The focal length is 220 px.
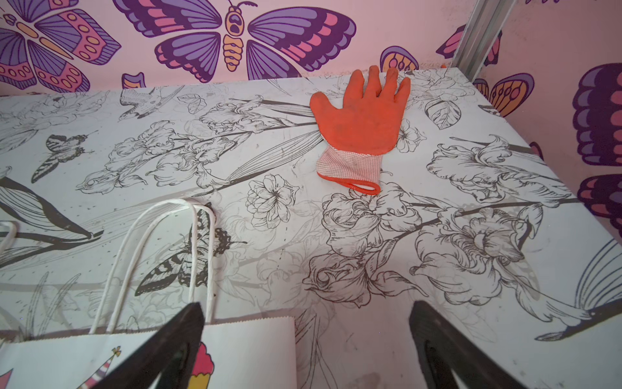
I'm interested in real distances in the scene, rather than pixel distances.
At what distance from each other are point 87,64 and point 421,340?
0.59 meters

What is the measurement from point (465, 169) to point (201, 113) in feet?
1.15

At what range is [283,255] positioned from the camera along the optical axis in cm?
18.9

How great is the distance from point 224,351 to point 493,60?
490mm

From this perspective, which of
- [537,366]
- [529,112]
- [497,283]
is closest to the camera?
[537,366]

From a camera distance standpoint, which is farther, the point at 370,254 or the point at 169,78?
the point at 169,78

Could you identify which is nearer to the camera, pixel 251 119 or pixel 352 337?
pixel 352 337

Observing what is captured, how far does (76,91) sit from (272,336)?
0.57 m

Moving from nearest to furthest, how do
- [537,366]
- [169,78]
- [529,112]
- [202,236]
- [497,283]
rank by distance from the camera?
[537,366]
[497,283]
[202,236]
[529,112]
[169,78]

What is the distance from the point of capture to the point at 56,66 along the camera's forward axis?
1.283ft

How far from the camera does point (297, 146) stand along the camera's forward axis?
27.3cm

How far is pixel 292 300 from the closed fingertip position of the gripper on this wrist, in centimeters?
7.7

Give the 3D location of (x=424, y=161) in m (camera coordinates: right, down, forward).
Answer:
(0.133, -0.031, 0.244)

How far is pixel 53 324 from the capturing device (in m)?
0.17

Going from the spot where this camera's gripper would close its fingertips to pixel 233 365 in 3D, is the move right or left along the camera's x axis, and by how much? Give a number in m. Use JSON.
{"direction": "left", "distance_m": 0.048}

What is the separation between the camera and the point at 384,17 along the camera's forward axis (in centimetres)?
34.1

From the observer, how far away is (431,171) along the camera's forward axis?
0.23 metres

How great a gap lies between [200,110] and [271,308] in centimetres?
29.1

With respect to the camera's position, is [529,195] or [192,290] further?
[529,195]

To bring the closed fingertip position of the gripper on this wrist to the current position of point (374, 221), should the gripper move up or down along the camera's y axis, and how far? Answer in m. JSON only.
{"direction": "up", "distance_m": 0.024}

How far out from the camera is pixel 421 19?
0.34m

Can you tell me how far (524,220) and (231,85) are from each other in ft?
1.36

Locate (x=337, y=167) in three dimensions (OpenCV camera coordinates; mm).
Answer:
(33, -23, 229)

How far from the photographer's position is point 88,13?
339mm

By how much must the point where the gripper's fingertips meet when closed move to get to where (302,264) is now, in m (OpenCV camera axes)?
(-0.003, 0.007, 0.088)

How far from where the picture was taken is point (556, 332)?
5.66 inches

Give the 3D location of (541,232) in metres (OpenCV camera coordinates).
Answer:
(0.201, 0.033, 0.186)
